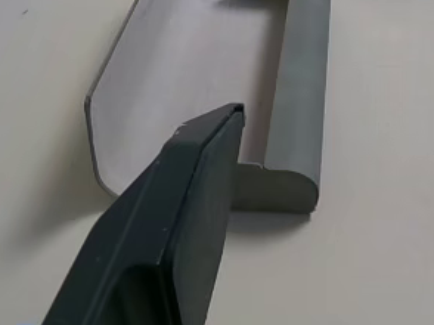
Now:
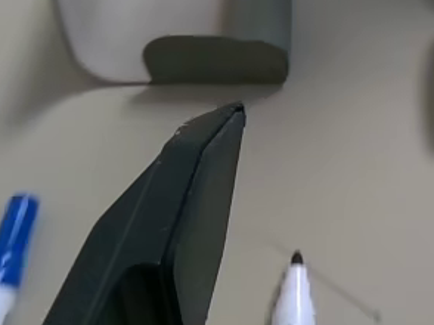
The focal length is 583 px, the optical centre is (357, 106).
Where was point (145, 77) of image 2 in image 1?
hidden
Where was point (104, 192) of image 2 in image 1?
out of view
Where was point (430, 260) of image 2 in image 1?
out of view
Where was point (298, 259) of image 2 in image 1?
out of view
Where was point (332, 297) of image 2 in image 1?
out of view
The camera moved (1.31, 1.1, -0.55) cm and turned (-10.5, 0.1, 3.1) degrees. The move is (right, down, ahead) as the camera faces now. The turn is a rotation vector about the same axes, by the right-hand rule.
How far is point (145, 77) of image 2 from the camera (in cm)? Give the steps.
Match in image 1: hidden, so can't triangulate
Depth by eye ≈ 24.8 cm
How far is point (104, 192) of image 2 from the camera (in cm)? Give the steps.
Match in image 1: out of view, so can't triangulate
Depth by eye ≈ 21.7 cm
